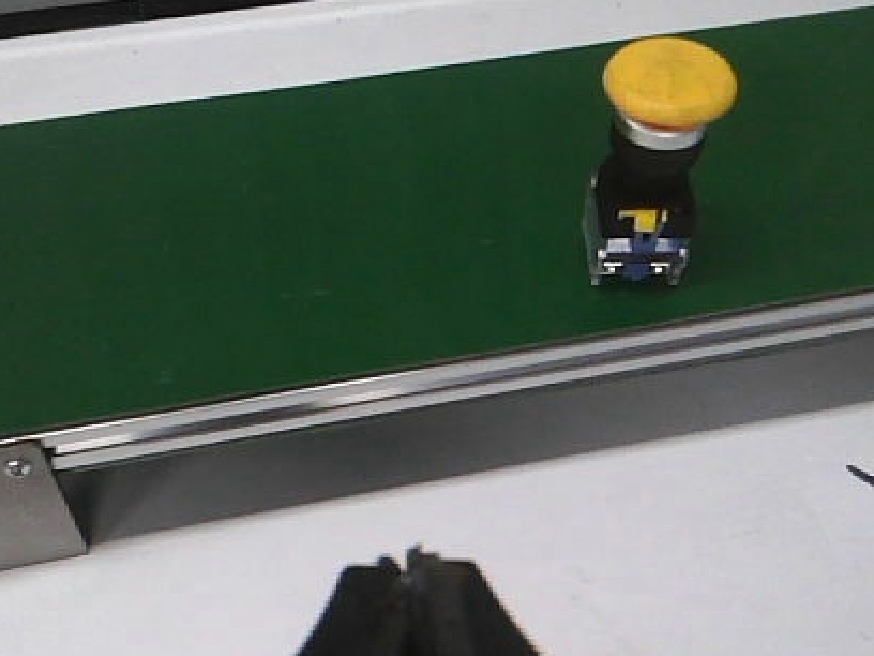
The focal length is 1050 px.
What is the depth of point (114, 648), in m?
0.353
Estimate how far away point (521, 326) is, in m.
0.347
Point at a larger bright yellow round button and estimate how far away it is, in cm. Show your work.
Pixel: (665, 80)
Edges: (605, 83), (735, 83)
Size in pixels = 735 − 605 = 130 px
True size ≈ 3.8 cm
Distance = focal length × true size ÷ size in pixels = 1050 × 3.8 ÷ 130 = 30.7 cm
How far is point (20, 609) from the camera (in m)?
0.361
